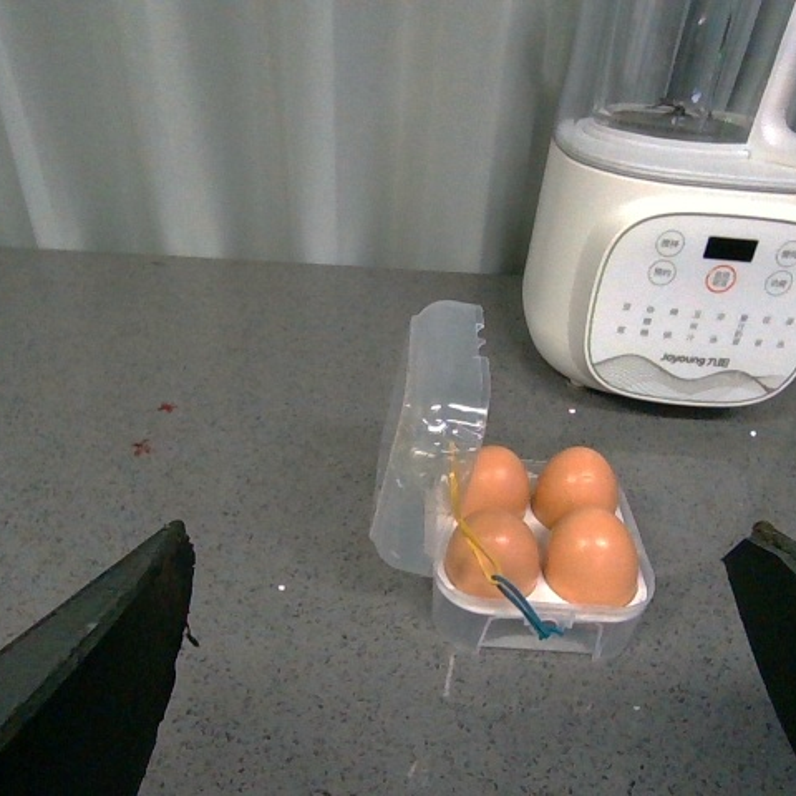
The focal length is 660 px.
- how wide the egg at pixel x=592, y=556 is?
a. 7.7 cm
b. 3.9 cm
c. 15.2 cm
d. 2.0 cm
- b.
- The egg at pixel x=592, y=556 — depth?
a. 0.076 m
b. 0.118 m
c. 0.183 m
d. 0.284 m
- d.
